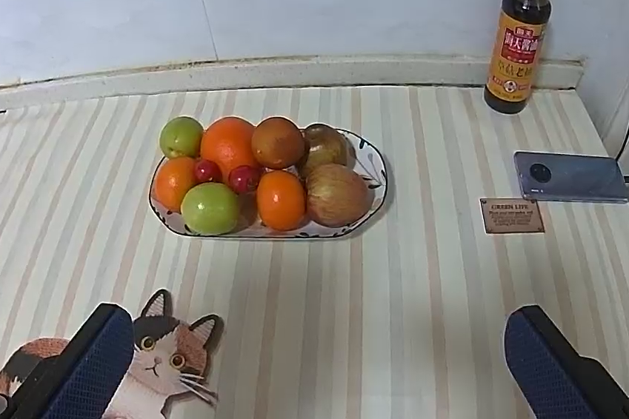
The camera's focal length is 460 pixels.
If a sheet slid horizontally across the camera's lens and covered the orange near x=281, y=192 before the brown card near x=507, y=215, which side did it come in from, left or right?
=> Left.
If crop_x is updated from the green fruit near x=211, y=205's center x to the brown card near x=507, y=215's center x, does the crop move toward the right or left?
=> Right.
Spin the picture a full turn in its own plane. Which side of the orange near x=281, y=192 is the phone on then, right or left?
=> Right.
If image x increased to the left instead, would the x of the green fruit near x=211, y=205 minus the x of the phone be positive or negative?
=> Positive.
